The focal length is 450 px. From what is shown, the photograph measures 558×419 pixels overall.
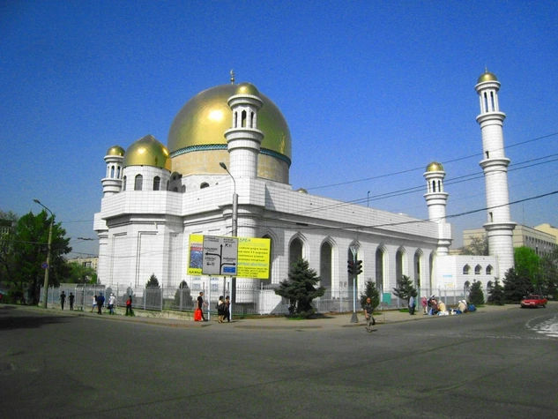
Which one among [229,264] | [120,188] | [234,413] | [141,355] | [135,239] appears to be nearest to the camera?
[234,413]

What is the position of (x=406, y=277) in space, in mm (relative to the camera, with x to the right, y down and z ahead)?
(9618, 5108, 34031)

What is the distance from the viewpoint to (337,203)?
34.4m

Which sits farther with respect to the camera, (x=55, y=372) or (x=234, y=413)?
(x=55, y=372)

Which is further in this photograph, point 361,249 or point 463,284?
point 463,284

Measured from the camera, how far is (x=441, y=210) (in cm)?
4544

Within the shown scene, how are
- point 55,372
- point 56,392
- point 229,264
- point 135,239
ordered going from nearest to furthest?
point 56,392, point 55,372, point 229,264, point 135,239

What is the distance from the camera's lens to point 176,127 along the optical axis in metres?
37.8

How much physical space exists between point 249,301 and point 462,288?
26.2 m

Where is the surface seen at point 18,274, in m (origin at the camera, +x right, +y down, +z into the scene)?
(-24.11, 6.03, 41.78)

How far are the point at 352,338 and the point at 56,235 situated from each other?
120 feet

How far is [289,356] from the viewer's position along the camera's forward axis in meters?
10.3

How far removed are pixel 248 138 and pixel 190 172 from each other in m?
8.11

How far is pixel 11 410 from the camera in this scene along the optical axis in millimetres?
5719

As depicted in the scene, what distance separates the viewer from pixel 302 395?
649cm

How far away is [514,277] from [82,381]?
145ft

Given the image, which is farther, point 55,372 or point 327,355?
point 327,355

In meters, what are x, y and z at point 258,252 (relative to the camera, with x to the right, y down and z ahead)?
(-1.09, 2.33, 24.42)

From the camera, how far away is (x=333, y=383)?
7.34 meters

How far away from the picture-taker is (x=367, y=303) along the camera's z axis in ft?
59.0

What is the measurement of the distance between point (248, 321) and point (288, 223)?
1039 cm

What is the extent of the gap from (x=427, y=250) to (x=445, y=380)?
38.5 metres

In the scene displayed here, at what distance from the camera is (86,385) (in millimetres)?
7172
